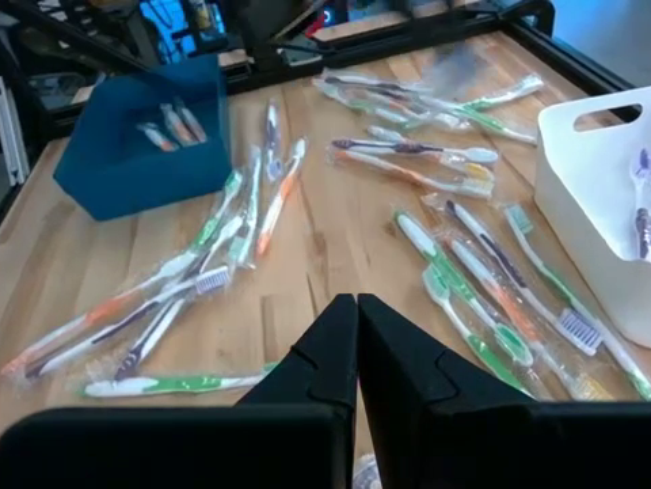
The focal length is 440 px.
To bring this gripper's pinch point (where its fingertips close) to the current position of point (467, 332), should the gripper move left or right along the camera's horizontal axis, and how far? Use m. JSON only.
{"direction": "right", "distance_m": 0.092}

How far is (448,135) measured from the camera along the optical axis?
0.493 m

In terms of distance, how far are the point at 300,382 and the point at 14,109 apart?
74.1cm

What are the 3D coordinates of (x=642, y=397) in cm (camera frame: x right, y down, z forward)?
(19.0, 9.2, 26.4)

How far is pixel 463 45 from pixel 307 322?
515mm

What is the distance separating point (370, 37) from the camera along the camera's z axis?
2.272ft

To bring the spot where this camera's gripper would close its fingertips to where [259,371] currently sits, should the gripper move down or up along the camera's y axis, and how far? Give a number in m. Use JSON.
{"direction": "down", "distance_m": 0.076}

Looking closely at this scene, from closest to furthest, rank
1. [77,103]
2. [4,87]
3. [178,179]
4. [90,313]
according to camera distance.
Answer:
1. [90,313]
2. [178,179]
3. [4,87]
4. [77,103]

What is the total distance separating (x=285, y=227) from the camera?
1.430 ft

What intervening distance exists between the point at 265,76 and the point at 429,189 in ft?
1.176

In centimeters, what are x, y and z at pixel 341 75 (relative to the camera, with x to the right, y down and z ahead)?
(2.2, -24.5, 63.7)

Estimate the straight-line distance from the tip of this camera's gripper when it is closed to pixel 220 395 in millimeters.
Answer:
244

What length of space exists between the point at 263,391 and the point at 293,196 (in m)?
0.415

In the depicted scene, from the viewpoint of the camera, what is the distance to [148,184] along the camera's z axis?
473 mm

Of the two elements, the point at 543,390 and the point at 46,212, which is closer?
the point at 543,390

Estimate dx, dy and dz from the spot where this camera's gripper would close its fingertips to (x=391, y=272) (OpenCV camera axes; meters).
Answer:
(0.046, 0.005, 0.264)

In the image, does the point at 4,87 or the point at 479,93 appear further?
the point at 4,87

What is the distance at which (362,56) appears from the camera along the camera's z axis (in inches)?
26.20

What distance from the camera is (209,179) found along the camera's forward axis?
487mm

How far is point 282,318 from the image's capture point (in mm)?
358

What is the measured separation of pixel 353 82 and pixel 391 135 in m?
0.153

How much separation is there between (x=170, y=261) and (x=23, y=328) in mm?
150

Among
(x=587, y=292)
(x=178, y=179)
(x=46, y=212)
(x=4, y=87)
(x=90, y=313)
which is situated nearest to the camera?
(x=587, y=292)

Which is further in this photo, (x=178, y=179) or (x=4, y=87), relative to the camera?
(x=4, y=87)

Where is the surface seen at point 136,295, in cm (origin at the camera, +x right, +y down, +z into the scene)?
(-16.7, 4.5, 38.6)

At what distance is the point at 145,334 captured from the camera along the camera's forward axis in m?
0.358

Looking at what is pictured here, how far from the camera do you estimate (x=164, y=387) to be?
328mm
